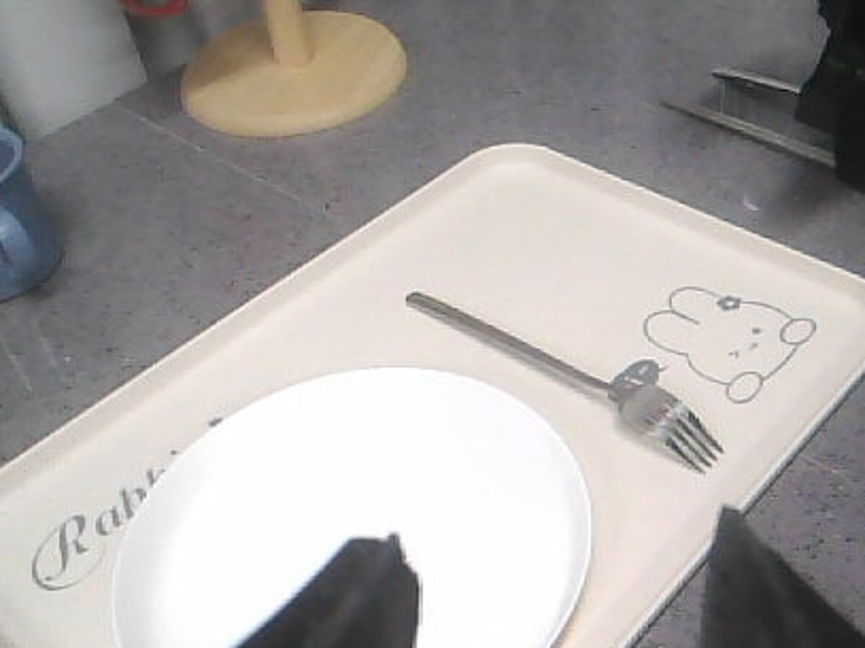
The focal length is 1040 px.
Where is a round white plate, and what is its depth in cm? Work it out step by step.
Pixel: (432, 457)
Endpoints: (143, 504), (579, 593)
Apparent span = √((579 − 143)² + (593 − 504)²) = 445 px
Actual span ≈ 17.9 cm
Depth = focal length × actual span ÷ apparent span = 1040 × 17.9 ÷ 445 = 41.8 cm
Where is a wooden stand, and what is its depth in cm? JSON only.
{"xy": [298, 71], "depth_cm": 69.4}
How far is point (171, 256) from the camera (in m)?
0.575
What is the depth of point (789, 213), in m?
0.570
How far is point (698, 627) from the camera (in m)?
0.390
